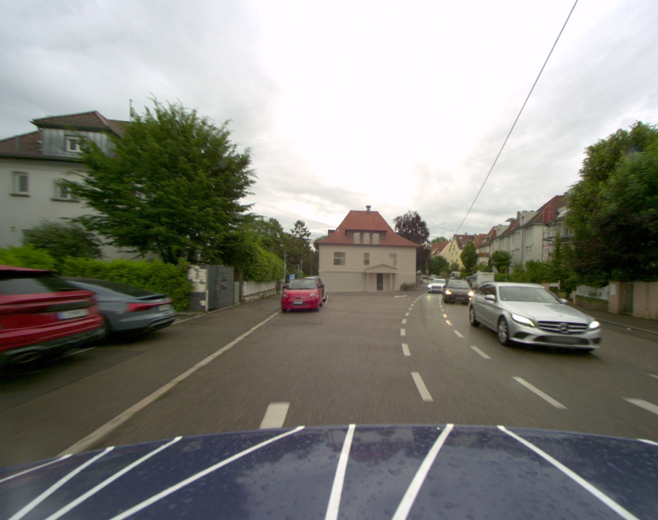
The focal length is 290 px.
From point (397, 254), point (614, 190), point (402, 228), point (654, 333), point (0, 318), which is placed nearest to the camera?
point (0, 318)

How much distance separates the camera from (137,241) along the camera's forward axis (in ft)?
42.5

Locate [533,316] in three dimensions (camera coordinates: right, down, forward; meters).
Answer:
(4.35, 1.18, 5.71)

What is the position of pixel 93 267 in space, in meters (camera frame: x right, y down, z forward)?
(-8.25, 0.30, 11.03)

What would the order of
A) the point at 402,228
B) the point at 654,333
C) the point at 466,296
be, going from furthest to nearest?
1. the point at 402,228
2. the point at 466,296
3. the point at 654,333

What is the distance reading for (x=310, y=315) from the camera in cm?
1250

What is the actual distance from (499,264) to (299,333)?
51604 mm

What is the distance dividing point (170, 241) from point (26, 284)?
839 centimetres

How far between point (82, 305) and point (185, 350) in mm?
2151

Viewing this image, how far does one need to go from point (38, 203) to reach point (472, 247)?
3172 inches

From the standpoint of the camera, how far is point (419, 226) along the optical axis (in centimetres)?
4912

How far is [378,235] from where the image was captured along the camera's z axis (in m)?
46.5

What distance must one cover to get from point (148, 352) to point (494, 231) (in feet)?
272

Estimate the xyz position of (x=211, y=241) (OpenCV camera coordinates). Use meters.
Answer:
(-5.20, -0.80, 13.61)

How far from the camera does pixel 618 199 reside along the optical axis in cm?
1225

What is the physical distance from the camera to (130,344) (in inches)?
274

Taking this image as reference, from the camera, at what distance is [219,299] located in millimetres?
12834

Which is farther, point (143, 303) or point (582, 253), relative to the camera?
point (582, 253)

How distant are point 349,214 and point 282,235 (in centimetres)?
1119

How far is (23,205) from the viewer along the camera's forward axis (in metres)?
17.4

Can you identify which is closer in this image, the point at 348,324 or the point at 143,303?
the point at 143,303

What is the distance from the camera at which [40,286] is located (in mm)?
5028

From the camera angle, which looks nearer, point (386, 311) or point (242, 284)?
point (386, 311)
